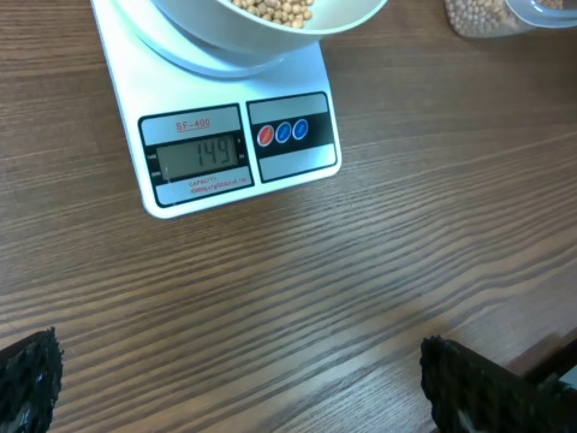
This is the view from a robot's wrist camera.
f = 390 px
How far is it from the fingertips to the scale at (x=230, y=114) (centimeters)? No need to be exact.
19 centimeters
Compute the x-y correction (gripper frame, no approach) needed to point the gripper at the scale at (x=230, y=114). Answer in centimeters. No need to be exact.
1 centimeter left, 2 centimeters up
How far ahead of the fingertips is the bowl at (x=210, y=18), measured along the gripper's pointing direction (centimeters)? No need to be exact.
14 centimeters
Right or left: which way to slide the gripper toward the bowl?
Left
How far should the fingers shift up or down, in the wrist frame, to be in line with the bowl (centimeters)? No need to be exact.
8 centimeters up
